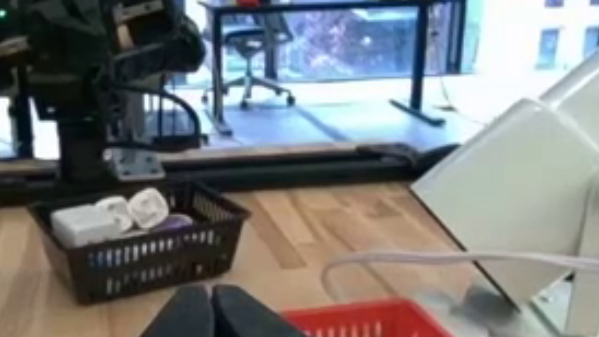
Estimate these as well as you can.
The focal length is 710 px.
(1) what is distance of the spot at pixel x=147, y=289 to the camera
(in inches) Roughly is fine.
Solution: 21
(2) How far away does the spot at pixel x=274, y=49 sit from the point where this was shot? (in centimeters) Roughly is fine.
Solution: 401
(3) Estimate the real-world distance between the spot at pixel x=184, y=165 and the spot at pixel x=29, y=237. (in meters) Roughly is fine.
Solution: 0.21
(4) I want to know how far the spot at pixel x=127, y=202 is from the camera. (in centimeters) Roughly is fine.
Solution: 58
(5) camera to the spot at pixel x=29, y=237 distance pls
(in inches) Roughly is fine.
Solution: 25
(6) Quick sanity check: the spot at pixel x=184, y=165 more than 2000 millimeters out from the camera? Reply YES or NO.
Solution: NO
